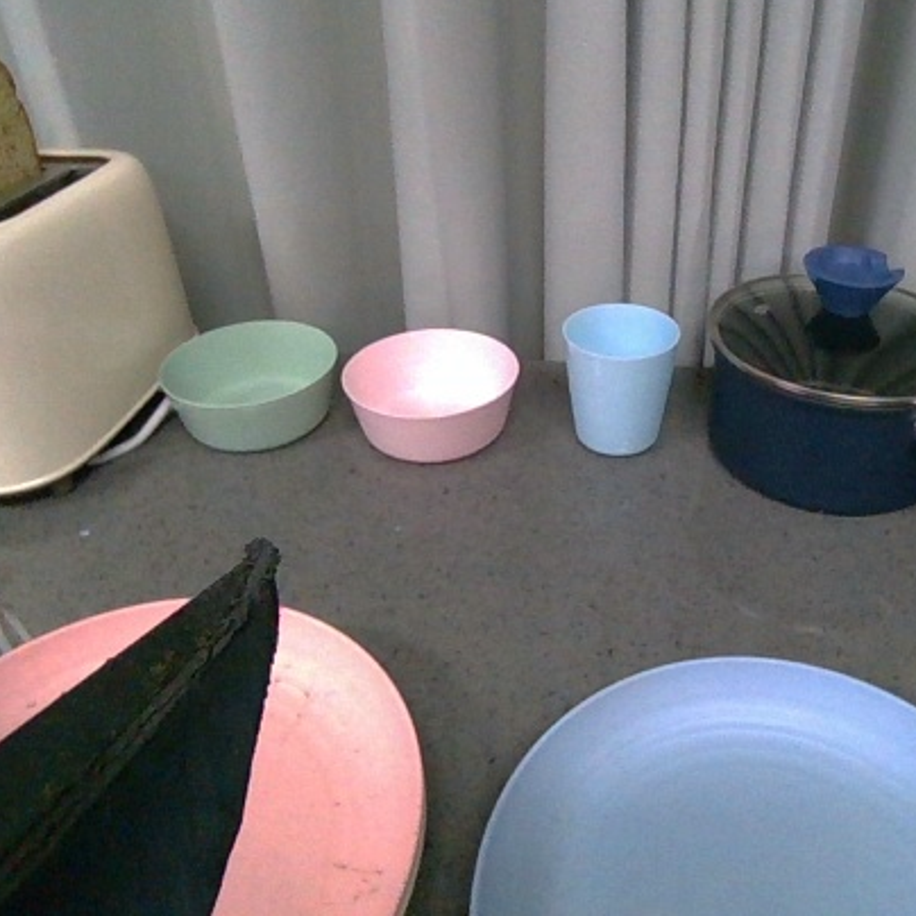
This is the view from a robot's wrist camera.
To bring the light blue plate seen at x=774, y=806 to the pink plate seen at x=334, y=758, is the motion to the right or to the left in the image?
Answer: left
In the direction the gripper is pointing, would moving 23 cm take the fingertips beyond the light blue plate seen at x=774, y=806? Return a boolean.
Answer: true
